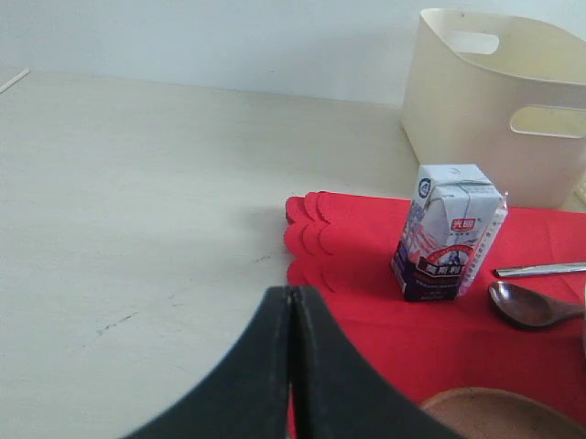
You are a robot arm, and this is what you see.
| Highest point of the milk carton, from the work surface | 11.2 centimeters |
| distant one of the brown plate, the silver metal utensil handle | the silver metal utensil handle |
